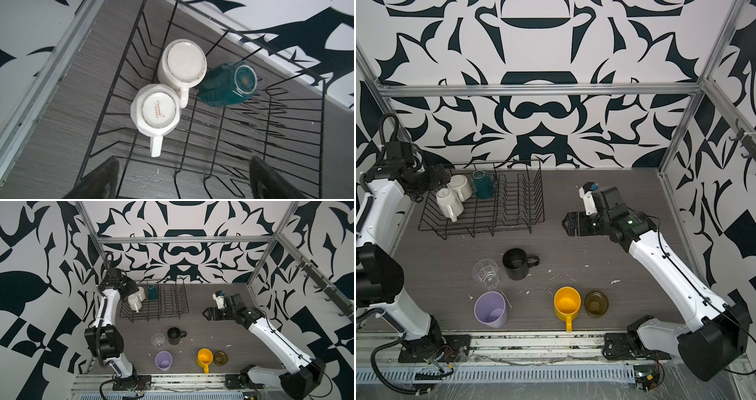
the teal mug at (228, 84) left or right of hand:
Right
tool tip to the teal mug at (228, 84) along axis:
14.3 cm
